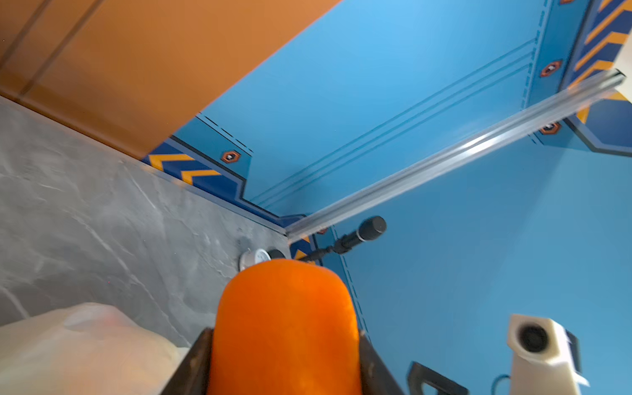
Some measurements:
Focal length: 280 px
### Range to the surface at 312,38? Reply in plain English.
I'd say 44.0 cm.

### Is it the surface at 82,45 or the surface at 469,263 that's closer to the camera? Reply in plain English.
The surface at 82,45, by the look of it.

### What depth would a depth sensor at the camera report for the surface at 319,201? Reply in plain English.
Roughly 92.7 cm.

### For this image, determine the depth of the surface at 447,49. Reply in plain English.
About 55.3 cm from the camera.

